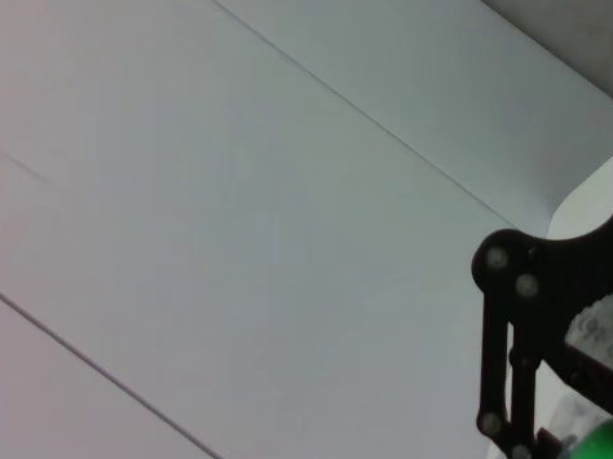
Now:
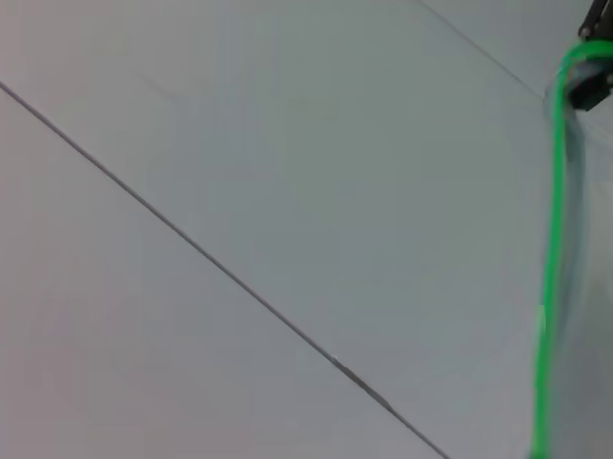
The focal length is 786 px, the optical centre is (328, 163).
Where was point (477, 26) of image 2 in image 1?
[360, 93]
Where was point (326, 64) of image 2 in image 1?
[205, 136]
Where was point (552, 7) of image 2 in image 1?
[432, 72]
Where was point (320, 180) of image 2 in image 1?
[201, 261]
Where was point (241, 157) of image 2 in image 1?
[113, 241]
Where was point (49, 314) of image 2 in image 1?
out of view
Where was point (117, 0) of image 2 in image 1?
out of view
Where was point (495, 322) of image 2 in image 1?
[392, 400]
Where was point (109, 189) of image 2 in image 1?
out of view
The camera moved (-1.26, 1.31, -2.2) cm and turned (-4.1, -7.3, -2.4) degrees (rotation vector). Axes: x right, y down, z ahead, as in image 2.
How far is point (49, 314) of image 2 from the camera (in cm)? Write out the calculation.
In image 1: out of view, so can't triangulate
Estimated depth ≈ 44.3 cm
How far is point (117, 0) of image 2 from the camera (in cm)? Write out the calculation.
In image 1: out of view, so can't triangulate
Estimated depth ≈ 56.7 cm
